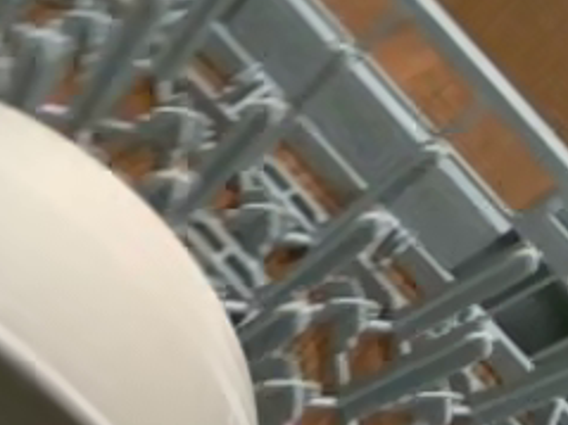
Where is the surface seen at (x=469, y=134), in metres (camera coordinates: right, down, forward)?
(0.079, -0.033, 0.337)

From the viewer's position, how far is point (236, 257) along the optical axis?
0.309 meters

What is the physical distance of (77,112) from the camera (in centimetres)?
30.5

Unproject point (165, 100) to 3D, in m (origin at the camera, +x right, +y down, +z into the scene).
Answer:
(-0.053, -0.049, 0.345)

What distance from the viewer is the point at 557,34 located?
49.1cm

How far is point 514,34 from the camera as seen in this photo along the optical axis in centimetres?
50.6

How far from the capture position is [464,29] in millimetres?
522

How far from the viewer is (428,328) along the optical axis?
0.345 meters

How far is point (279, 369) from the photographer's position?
0.280m

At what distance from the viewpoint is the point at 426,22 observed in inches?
12.75

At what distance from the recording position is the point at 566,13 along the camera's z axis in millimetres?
482

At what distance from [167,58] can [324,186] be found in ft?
0.297

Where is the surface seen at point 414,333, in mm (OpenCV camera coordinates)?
(58, 54, 344)
